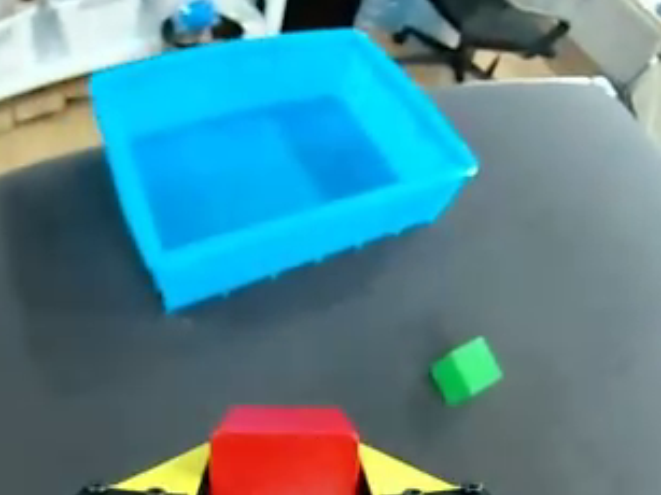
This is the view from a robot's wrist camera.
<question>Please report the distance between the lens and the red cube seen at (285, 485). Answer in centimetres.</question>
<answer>8.7</answer>
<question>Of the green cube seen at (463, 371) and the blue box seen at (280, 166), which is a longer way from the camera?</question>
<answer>blue box</answer>
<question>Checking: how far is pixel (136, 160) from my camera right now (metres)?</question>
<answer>0.316</answer>
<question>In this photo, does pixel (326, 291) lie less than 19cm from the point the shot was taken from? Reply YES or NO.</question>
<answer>NO</answer>
